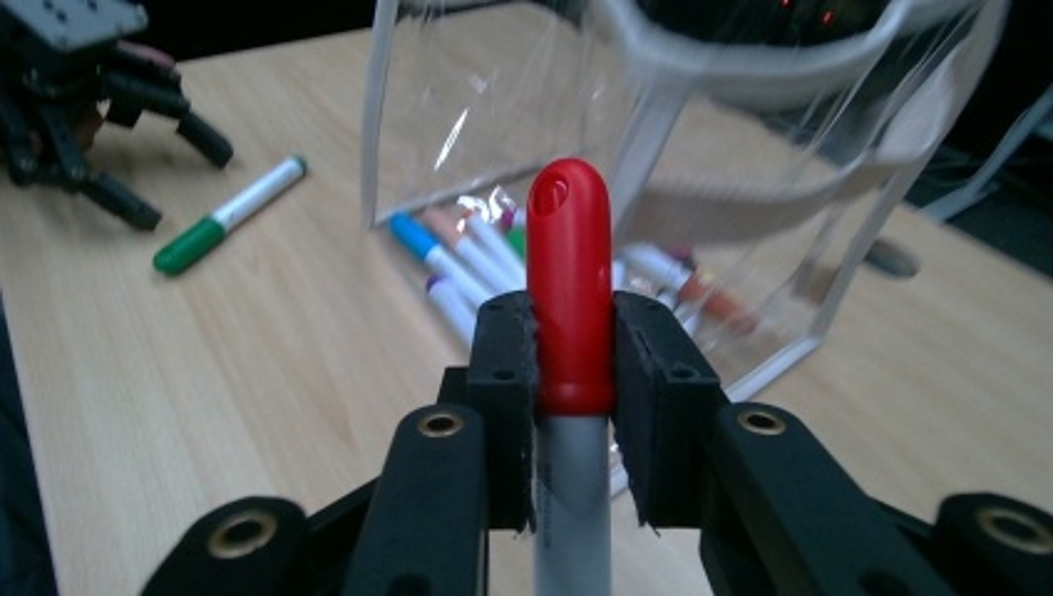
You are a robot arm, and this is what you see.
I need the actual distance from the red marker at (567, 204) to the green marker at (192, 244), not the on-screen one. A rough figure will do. 32 cm
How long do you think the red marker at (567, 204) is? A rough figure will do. 5 cm
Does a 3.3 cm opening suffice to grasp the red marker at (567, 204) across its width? yes
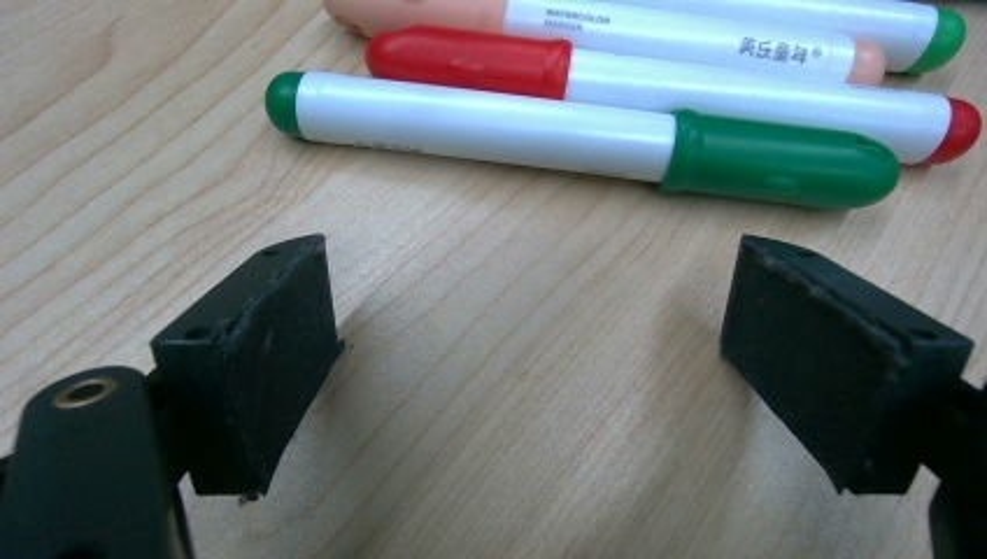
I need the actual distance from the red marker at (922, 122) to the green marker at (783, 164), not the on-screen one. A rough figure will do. 3 cm
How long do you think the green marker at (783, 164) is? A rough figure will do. 13 cm
